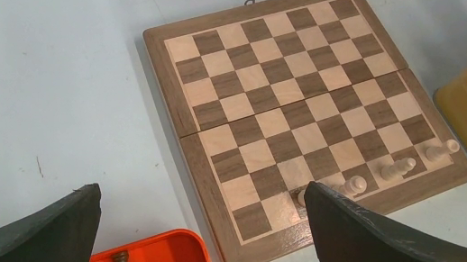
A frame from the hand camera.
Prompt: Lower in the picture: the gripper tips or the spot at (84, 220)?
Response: The spot at (84, 220)

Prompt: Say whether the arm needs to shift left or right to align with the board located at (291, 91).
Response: Right

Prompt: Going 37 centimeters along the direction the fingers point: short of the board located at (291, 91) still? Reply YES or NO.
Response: NO

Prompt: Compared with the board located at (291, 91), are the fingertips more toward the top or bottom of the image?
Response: Bottom

